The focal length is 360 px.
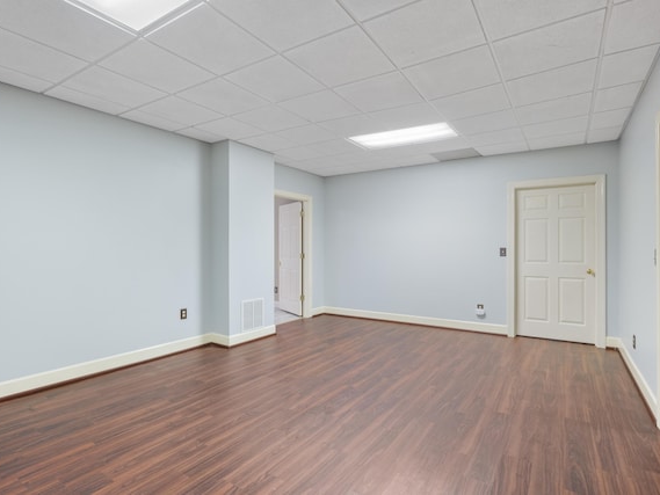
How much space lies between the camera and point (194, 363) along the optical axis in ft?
12.7

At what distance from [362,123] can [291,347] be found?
273cm

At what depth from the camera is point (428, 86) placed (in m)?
2.91

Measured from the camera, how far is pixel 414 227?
5723 millimetres

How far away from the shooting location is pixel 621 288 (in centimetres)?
419

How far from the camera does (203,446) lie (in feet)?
7.34

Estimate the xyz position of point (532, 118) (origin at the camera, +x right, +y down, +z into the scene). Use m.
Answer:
(2.03, -1.29, 3.61)

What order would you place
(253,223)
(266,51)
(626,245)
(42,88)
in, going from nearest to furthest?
(266,51), (42,88), (626,245), (253,223)

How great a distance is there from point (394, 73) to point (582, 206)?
11.0ft

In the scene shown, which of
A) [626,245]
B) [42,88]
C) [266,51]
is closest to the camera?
[266,51]

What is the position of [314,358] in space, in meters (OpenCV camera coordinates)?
(-0.16, 1.22, 4.01)

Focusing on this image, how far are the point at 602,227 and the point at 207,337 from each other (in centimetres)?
502

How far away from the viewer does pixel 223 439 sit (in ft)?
7.60

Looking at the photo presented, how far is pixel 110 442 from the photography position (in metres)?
2.30

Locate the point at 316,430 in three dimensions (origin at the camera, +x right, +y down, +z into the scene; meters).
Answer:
(-0.09, 1.22, 2.43)

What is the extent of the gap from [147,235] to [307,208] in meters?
2.92

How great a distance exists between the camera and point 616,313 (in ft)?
14.2

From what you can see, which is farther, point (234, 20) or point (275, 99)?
point (275, 99)

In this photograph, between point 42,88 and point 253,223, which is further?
point 253,223

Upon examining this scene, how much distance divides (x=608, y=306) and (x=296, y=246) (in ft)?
15.0

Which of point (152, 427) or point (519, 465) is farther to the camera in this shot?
point (152, 427)

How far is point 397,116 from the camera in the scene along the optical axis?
359 centimetres

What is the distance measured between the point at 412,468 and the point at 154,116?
12.2 feet
